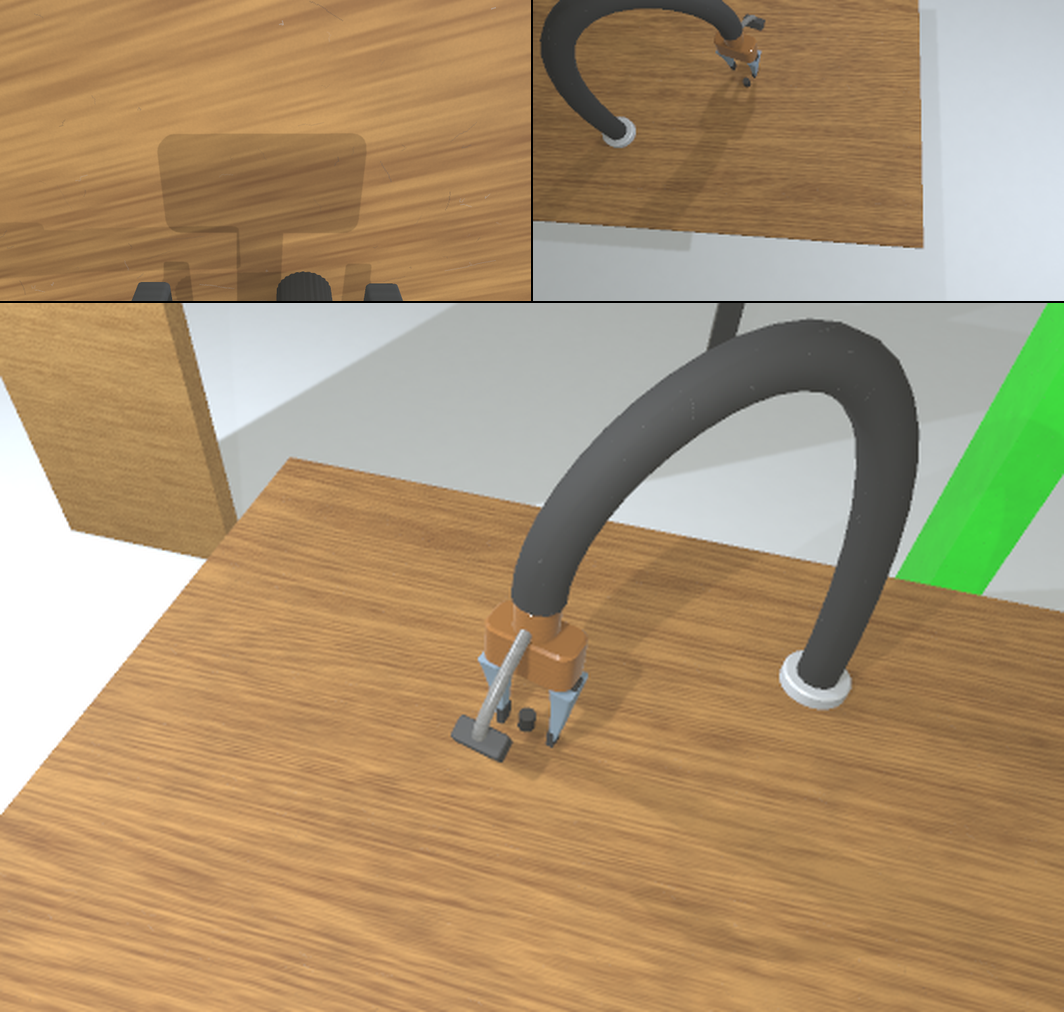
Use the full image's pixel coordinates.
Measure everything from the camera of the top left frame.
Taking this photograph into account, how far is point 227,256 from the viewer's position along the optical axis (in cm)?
15.0

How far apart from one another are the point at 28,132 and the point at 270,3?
87mm

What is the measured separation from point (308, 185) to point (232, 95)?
4.0cm

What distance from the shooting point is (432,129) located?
12.3cm

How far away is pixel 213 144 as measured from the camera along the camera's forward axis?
129mm

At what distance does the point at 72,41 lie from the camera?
116mm

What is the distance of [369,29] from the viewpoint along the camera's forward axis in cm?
11.1

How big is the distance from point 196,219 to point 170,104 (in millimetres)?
44

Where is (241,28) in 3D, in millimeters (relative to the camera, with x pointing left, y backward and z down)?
(7, -112, -34)

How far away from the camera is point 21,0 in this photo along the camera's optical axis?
4.37 inches

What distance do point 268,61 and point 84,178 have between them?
75mm

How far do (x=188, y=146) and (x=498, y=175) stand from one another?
0.102 meters

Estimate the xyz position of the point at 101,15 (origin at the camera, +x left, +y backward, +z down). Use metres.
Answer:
(0.045, -0.112, -0.037)

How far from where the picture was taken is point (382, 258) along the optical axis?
5.81 inches

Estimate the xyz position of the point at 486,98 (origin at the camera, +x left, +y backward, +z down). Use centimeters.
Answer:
(-6.6, -11.8, -1.5)

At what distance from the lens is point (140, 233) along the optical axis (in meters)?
0.147

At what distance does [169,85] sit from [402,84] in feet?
0.226

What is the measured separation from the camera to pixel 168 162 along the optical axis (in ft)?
0.435
